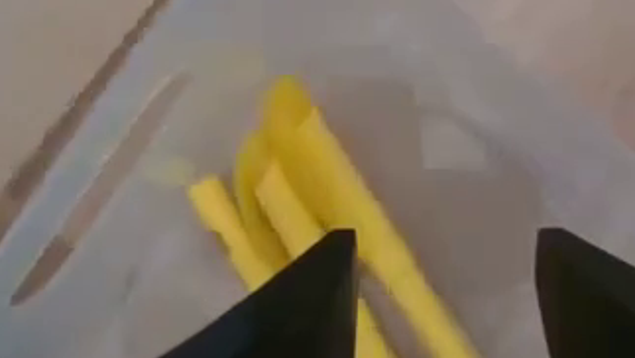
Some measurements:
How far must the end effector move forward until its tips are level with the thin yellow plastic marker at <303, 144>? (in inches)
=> 2.8
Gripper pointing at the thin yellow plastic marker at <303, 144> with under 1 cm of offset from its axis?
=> No
